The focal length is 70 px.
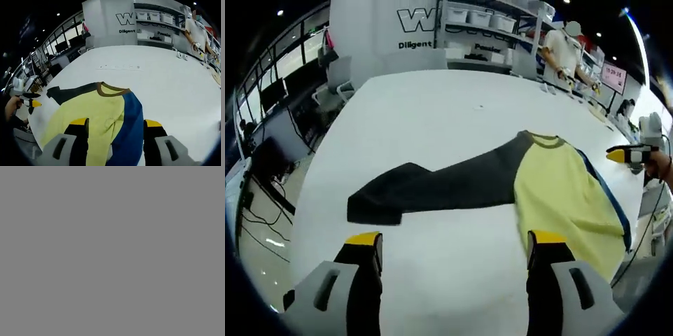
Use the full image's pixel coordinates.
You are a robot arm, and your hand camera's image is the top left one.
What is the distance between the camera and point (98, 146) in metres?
0.14

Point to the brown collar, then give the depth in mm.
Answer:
(112,90), 286 mm

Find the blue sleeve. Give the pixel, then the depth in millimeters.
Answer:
[130, 124], 168 millimeters

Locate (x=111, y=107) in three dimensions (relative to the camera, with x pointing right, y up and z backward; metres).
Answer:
(0.003, -0.078, -0.229)

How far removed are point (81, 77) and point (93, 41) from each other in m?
1.89

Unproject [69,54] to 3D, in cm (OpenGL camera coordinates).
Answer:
(-121.9, 86.4, -182.8)

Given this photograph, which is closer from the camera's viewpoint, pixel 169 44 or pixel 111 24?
pixel 169 44

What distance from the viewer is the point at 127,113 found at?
19.6 cm

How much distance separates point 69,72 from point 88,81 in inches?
11.28

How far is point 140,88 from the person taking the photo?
0.879 ft

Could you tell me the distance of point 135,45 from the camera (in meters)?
2.17

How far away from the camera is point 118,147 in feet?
0.42

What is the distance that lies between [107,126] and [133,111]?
0.09 meters

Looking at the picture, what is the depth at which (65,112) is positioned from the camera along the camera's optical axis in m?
0.24

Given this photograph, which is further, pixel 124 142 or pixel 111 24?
pixel 111 24

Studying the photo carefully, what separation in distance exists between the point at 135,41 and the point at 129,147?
264.1 centimetres

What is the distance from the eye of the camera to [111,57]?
22.20 inches

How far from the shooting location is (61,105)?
0.27 metres

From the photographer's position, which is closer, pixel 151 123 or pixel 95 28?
pixel 151 123
